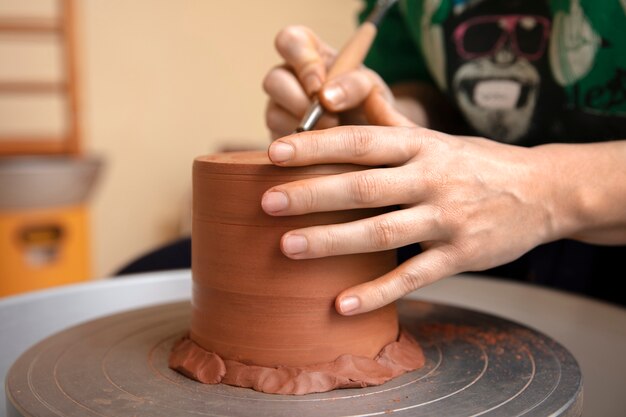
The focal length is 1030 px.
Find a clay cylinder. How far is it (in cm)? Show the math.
Pixel: (268, 280)
Endpoints: (194, 162), (338, 356)
Size in pixels = sqrt((338 - 194)**2 + (356 - 162)**2) = 242 px
Real size ~ 15.0 cm
Depth = focal length * real size / size in pixels = 1030 * 15.0 / 242 = 63.8 cm
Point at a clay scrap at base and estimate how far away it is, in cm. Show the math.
Pixel: (299, 375)
Endpoints: (173, 369), (423, 365)
Size in pixels = sqrt((423 - 173)**2 + (369 - 365)**2) = 250 px
Real size ~ 15.5 cm
Depth = focal length * real size / size in pixels = 1030 * 15.5 / 250 = 63.9 cm
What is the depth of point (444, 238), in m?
0.675
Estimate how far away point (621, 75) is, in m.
0.879
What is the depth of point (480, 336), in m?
0.726
